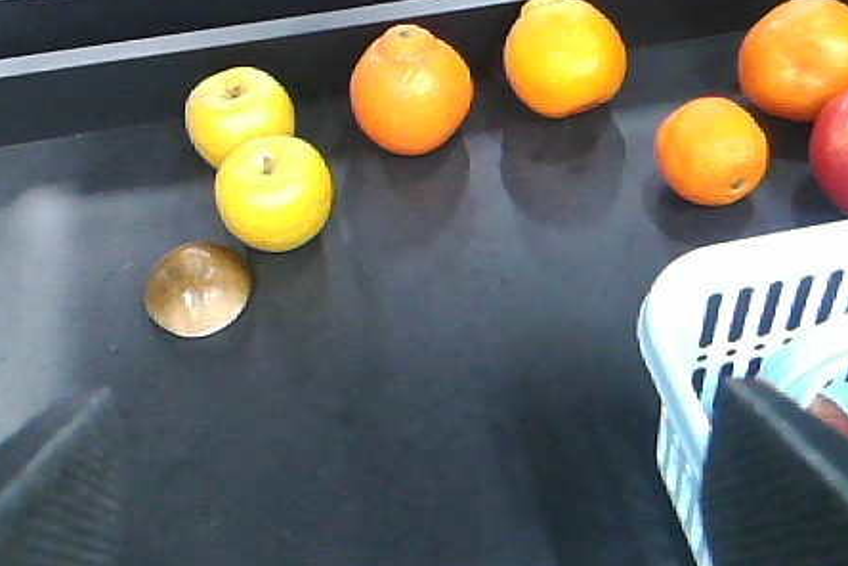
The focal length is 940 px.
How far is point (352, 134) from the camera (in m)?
0.75
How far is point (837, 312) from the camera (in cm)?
50.5
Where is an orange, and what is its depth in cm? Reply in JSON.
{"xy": [564, 50], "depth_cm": 69.0}
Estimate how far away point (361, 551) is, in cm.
52.8
